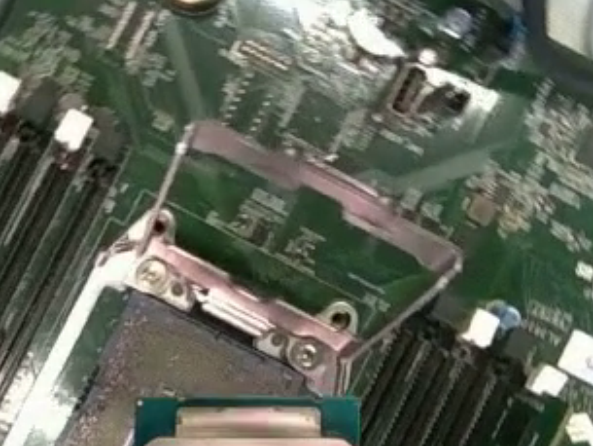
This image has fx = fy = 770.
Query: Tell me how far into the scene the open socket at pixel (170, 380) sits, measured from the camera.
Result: about 0.206 meters
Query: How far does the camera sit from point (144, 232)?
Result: about 0.206 meters
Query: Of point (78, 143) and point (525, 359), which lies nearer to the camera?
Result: point (78, 143)
